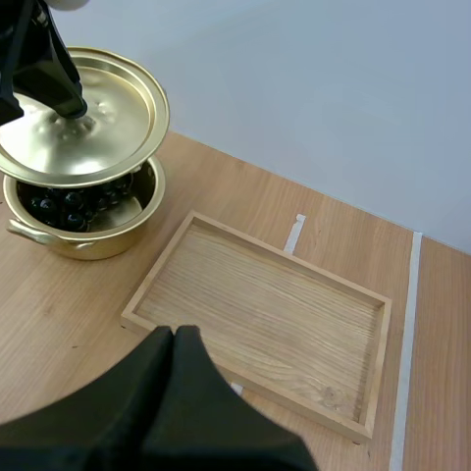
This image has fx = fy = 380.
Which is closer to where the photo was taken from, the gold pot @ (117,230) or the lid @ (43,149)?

The lid, I think.

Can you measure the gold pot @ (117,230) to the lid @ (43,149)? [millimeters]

They're about 100 mm apart.

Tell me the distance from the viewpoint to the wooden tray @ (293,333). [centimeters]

I'd estimate 40.9 cm.

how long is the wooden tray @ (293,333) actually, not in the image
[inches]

10.2 in end to end.

